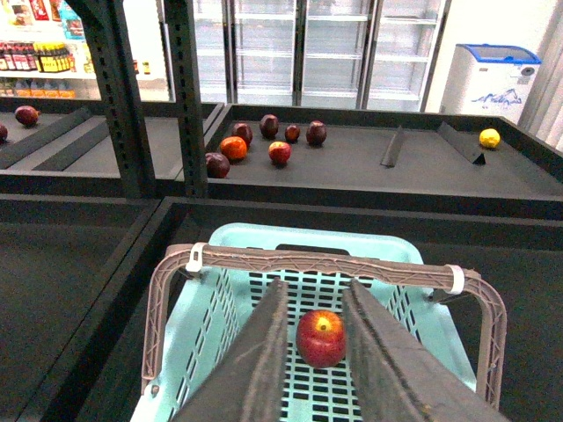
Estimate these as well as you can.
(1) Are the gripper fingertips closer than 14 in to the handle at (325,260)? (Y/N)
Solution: Y
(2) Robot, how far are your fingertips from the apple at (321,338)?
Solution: I estimate 14.6 in.
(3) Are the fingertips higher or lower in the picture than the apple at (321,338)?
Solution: The fingertips are higher in the picture.
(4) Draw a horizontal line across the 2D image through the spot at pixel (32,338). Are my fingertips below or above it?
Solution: In the 2D image, the fingertips are above the spot at pixel (32,338).
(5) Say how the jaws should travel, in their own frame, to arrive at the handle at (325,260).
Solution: It's 1.1 in to the right, 4.0 in down and 5.8 in forward.
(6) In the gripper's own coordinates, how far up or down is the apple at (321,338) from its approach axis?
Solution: The TCP, moving up or down in the tool frame to center on the apple at (321,338), needs to go 11.3 in down.
